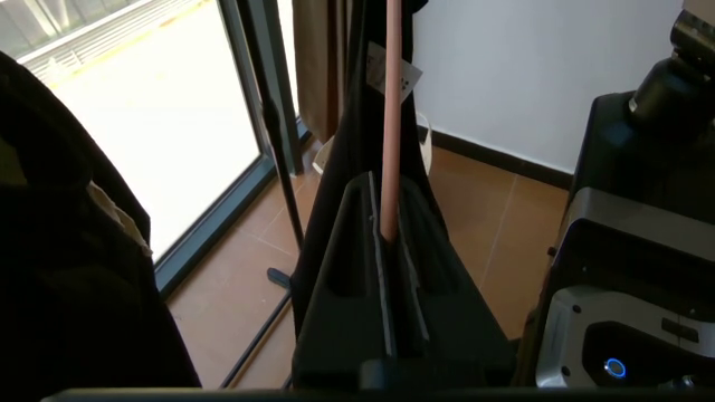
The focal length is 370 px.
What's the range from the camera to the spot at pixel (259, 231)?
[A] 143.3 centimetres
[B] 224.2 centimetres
A

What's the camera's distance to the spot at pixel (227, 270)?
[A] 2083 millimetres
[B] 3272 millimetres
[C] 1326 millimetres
C

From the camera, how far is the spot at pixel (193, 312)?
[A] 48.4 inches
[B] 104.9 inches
A

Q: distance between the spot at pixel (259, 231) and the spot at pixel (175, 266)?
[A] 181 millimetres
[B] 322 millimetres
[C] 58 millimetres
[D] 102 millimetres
B

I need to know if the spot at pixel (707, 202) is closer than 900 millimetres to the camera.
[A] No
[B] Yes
B

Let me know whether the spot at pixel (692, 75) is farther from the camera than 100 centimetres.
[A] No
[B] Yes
A

